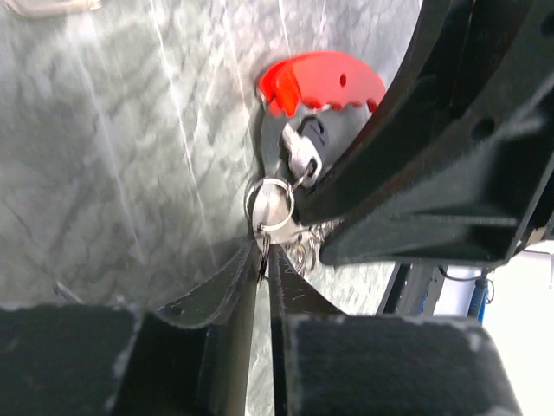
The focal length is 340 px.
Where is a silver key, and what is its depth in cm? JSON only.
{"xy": [305, 160], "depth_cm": 17.4}
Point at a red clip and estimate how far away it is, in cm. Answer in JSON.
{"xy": [316, 80], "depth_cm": 16.7}
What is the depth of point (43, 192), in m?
0.091
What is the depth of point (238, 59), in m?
0.144
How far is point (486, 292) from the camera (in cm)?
69.6
